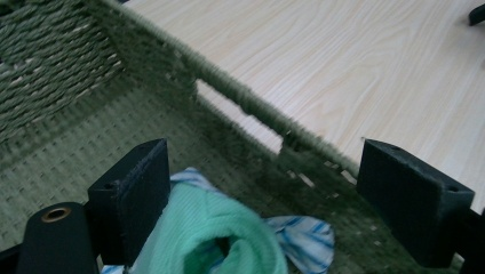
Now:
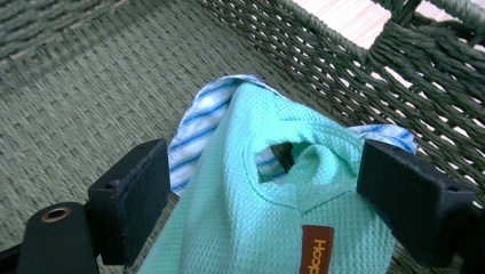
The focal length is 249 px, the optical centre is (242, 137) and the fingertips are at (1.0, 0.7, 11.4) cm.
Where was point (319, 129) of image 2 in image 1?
[245, 224]
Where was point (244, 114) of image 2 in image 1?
[176, 216]
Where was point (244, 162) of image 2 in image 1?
[169, 269]
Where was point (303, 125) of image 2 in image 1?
[231, 219]
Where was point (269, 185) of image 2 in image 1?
out of view
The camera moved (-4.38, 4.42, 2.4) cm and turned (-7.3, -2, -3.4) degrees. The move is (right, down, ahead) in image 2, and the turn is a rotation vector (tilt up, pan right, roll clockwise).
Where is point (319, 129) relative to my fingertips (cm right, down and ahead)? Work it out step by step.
In image 1: (245, 224)
Lens distortion: small
Corrected for the turn = (245, 224) rotated by (7.3, 2, 3.4) degrees = (249, 190)
Parallax in x = 249 − 319 = -70 px
Pixels from centre = 249 − 242 = 7 px
Depth = (focal length × move right − pixels from centre × move ahead) / parallax = (249 × (-4.38) − 7 × 2.4) / (-70) = (-1090.62 − 16.8) / (-70) = -1107.42 / (-70) = 15.8 cm
Right of the camera = (x − centre x) × depth / focal length = (319 − 242) × 15.8 / 249 = 4.9 cm
Down from the camera = (y − centre y) × depth / focal length = (129 − 137) × 15.8 / 249 = -0.5 cm
Offset = (right, down, depth) − fingertips = (4.9, -0.5, 15.8) − (1.0, 0.7, 11.4) = (3.9, -1.2, 4.4) cm
Between the fingers? no
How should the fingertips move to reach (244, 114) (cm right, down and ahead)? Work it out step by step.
In image 1: (176, 216)
Lens distortion: small
Corrected for the turn = (176, 216) rotated by (7.3, 2, 3.4) degrees = (184, 178)
Parallax in y = 178 − 114 = 64 px
Pixels from centre = 178 − 137 = 41 px
Depth = (focal length × move down − pixels from centre × move ahead) / parallax = (249 × 4.42 − 41 × 2.4) / 64 = (1100.58 − 98.4) / 64 = 1002.18 / 64 = 15.7 cm
Right of the camera = (x − centre x) × depth / focal length = (244 − 242) × 15.7 / 249 = 0.1 cm
Down from the camera = (y − centre y) × depth / focal length = (114 − 137) × 15.7 / 249 = -1.5 cm
Offset = (right, down, depth) − fingertips = (0.1, -1.5, 15.7) − (1.0, 0.7, 11.4) = (-0.9, -2.2, 4.3) cm
Between the fingers? no
